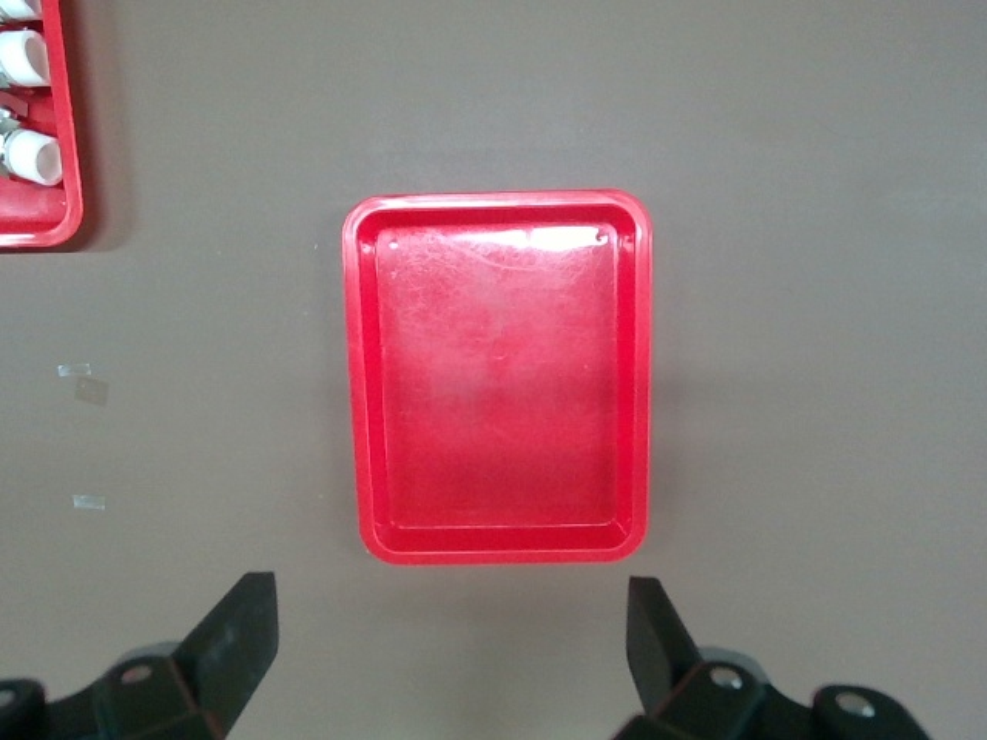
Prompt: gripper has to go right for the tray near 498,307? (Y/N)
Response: Y

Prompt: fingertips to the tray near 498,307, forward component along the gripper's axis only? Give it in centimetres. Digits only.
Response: 39

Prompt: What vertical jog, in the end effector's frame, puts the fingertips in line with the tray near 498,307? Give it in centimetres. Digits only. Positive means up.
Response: 7

